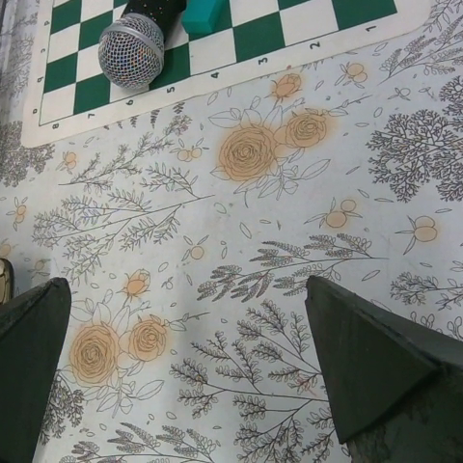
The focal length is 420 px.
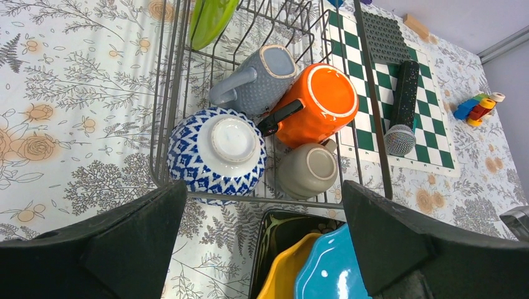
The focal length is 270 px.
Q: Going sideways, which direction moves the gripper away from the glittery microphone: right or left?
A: left
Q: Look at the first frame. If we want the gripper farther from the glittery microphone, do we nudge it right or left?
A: right
